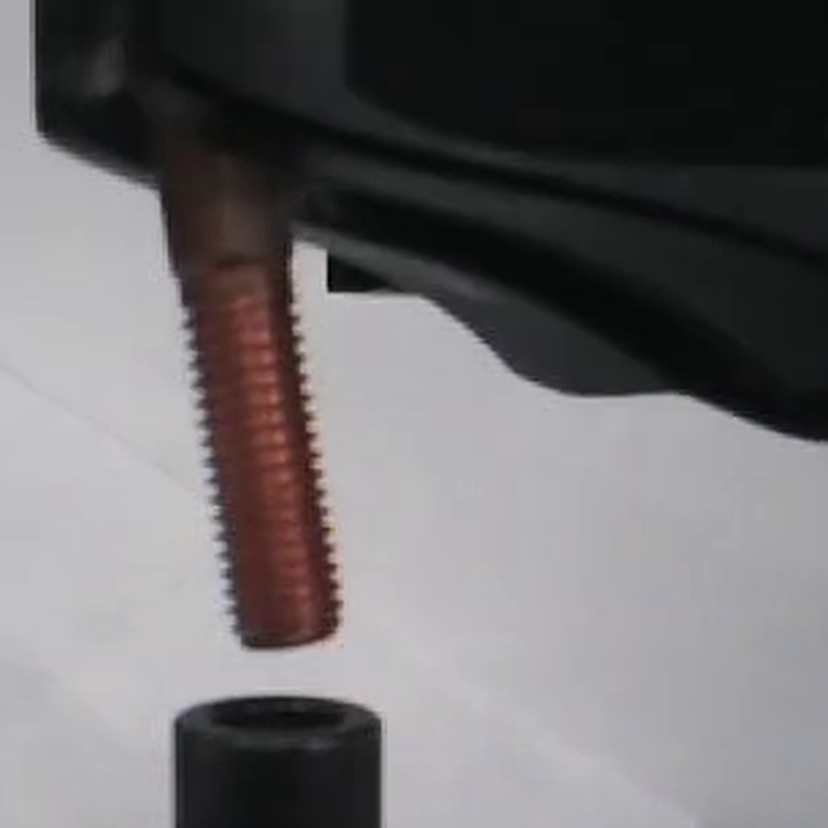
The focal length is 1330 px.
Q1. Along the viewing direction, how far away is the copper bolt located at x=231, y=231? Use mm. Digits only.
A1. 107

